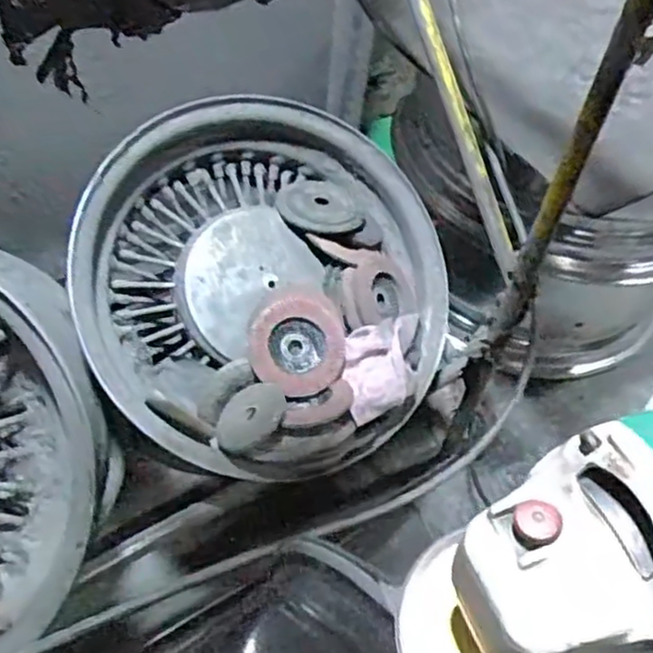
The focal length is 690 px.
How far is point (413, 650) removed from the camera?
284 millimetres

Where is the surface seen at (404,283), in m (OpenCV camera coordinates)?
(0.085, -0.047, 0.755)

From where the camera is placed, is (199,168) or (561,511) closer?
(561,511)

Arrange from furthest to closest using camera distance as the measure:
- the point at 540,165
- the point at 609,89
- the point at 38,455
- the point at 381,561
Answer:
1. the point at 381,561
2. the point at 540,165
3. the point at 38,455
4. the point at 609,89

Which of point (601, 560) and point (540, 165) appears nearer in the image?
point (601, 560)

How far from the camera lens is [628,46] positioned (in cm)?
47.2

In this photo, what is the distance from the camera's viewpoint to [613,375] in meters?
1.02

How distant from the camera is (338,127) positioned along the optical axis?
738mm

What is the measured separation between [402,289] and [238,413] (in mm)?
230

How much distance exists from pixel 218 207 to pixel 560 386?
57.9 cm

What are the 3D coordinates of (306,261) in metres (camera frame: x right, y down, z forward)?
(-0.021, -0.067, 0.711)

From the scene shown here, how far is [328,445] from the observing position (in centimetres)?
64.2

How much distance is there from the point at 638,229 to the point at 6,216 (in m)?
0.81

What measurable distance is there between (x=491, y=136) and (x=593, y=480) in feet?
1.63

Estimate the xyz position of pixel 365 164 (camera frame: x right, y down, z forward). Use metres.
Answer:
(0.042, -0.178, 0.760)

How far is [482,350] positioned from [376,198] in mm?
203

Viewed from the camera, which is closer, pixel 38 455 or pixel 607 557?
pixel 607 557

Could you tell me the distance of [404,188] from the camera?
0.76 metres

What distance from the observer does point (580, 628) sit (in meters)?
0.22

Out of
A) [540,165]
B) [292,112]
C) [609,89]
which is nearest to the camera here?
[609,89]

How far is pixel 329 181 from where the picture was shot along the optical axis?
757mm

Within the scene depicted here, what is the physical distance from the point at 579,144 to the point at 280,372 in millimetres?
331

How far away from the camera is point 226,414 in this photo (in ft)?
2.14
